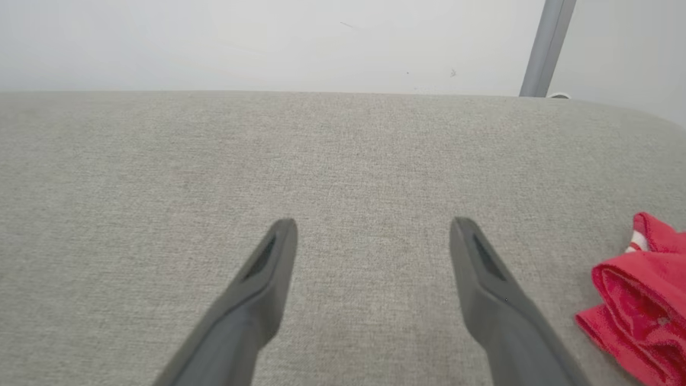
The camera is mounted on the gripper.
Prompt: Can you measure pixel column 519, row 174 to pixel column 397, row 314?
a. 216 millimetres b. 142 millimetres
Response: b. 142 millimetres

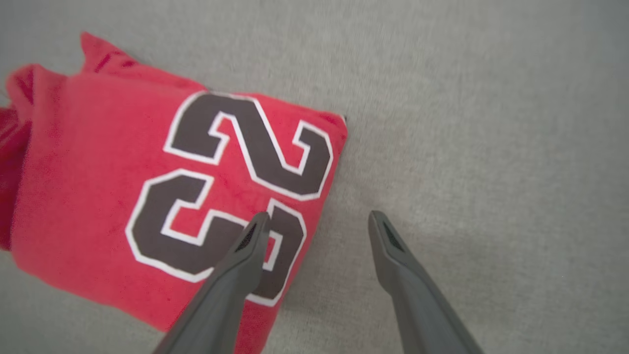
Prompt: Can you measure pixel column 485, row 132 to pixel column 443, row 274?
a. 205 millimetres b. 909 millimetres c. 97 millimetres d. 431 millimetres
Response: c. 97 millimetres

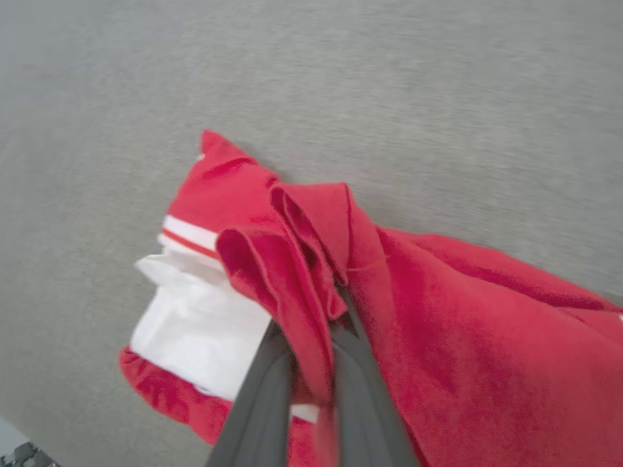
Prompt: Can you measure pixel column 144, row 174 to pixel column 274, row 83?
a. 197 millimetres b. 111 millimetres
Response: b. 111 millimetres

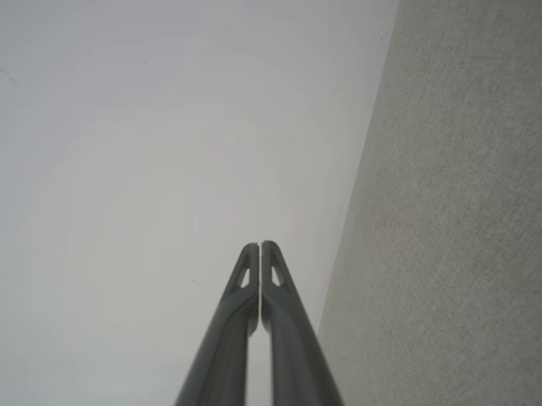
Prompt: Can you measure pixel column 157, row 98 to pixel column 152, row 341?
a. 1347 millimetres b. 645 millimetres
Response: b. 645 millimetres

